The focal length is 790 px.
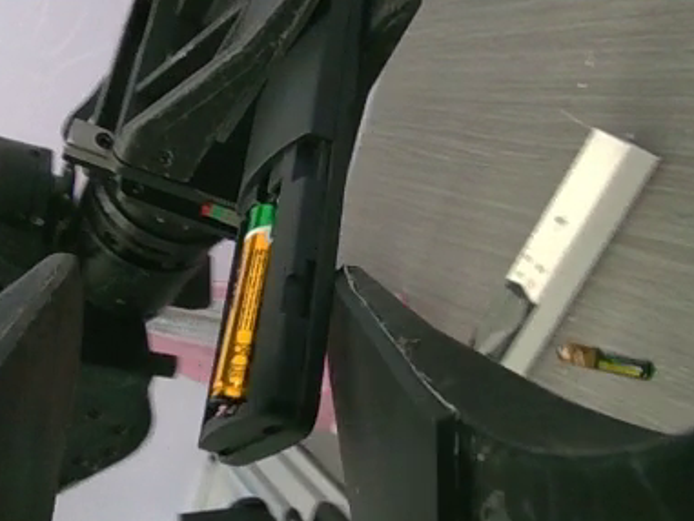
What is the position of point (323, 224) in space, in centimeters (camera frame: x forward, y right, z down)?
(14.3, -0.5, -0.6)

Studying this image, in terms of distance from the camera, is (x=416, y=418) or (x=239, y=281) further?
(x=239, y=281)

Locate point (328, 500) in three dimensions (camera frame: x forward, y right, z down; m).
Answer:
(0.630, -0.017, 0.184)

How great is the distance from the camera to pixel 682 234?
428 millimetres

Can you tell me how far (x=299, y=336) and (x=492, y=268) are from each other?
418 millimetres

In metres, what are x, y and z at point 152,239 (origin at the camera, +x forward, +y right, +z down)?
(0.270, -0.069, -0.007)

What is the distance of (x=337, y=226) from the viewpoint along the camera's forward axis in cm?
14.5

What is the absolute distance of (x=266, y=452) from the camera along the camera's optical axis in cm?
13.9

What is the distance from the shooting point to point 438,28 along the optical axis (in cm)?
66.2

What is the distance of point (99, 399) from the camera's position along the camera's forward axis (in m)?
0.309

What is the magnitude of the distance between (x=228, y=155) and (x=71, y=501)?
0.654 meters

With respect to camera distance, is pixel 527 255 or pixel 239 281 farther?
pixel 527 255

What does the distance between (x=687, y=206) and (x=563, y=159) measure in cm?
9.4

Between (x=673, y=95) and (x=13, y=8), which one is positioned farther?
(x=13, y=8)

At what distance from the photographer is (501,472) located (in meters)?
0.067

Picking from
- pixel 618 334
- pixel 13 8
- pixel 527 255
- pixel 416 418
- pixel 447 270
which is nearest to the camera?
pixel 416 418

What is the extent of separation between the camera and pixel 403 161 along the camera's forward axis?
656 mm

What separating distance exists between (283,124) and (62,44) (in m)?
0.572

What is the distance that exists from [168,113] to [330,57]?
5.1cm

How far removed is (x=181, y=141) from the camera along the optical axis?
0.198 metres

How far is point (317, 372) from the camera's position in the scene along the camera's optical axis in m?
0.132

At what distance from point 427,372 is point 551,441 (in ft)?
0.085

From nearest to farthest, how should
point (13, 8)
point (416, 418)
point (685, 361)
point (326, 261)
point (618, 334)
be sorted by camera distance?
point (416, 418)
point (326, 261)
point (685, 361)
point (618, 334)
point (13, 8)
